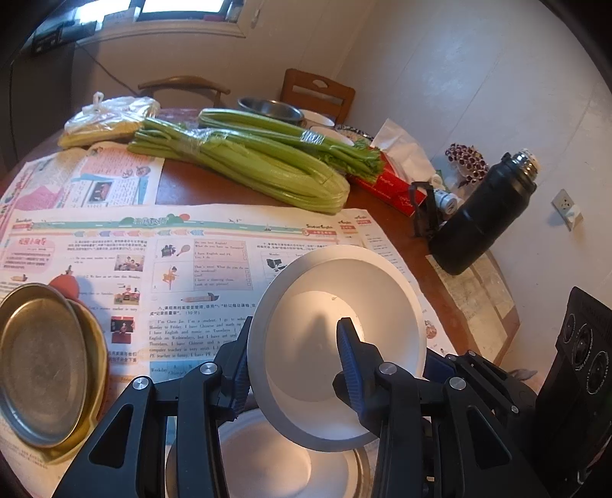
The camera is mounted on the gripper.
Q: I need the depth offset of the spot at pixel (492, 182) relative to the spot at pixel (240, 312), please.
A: The additional distance from the camera to the spot at pixel (492, 182), beyond the spot at pixel (240, 312), is 0.075 m.
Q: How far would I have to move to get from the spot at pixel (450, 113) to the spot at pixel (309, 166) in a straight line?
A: Going straight from the spot at pixel (450, 113) to the spot at pixel (309, 166) covers 0.785 m.
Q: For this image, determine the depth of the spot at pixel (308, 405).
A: The depth of the spot at pixel (308, 405) is 0.121 m.
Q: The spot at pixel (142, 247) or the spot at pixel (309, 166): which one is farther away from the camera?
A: Between the spot at pixel (309, 166) and the spot at pixel (142, 247), the one that lies farther from the camera is the spot at pixel (309, 166).
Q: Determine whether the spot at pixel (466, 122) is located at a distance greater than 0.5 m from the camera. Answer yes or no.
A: Yes.
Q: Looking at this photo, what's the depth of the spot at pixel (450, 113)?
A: The spot at pixel (450, 113) lies at roughly 0.649 m from the camera.
